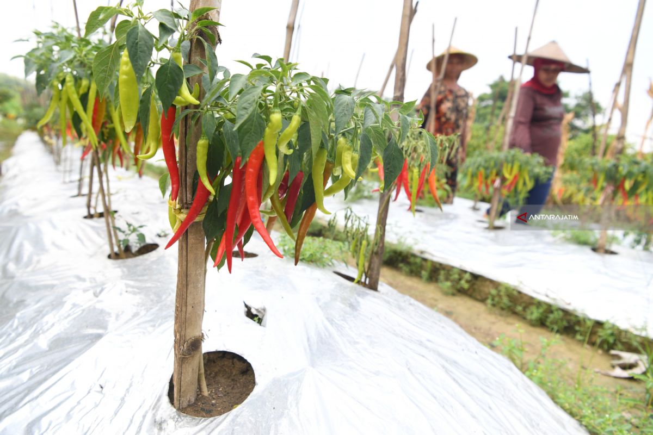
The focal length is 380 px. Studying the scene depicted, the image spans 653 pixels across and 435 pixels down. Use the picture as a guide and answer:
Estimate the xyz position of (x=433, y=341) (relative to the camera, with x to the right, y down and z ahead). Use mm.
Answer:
(431, 501, 1532)

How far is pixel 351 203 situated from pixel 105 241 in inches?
118

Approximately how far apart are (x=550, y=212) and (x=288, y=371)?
325cm

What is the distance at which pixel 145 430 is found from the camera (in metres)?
0.94

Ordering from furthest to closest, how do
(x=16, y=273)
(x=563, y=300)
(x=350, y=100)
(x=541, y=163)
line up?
1. (x=541, y=163)
2. (x=563, y=300)
3. (x=16, y=273)
4. (x=350, y=100)

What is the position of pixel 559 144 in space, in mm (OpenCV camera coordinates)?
(2708, -852, 4422)

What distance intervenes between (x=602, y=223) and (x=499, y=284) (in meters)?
1.24

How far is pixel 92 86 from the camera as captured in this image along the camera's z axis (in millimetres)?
1518

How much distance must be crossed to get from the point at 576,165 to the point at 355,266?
8.40ft

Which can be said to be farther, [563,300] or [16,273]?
[563,300]

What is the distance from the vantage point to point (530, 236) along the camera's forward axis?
3.68m

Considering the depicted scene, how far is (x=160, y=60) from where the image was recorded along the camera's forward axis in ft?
2.30

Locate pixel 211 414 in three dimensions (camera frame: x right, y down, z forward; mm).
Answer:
(-300, 514, 991)

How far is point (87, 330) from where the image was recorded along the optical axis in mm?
1329

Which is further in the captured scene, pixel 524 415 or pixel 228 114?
pixel 524 415

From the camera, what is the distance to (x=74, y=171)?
201 inches

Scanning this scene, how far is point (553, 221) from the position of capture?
367 cm

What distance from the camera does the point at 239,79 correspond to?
0.63 metres

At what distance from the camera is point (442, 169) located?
119 inches

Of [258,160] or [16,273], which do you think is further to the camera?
[16,273]

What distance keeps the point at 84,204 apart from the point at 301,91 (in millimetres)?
3086

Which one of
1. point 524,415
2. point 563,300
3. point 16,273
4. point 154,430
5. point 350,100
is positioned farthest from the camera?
point 563,300

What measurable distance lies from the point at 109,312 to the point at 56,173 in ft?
14.2
